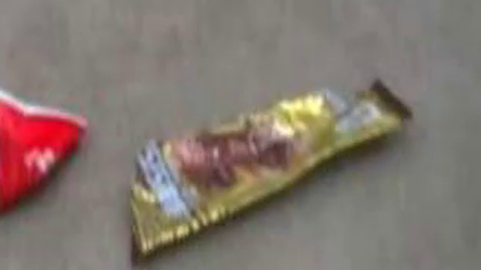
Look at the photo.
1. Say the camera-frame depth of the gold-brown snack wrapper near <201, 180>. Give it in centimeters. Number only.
49.6
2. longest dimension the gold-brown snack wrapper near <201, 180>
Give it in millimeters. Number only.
193
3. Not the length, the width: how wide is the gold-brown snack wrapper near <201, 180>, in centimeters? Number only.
6.2
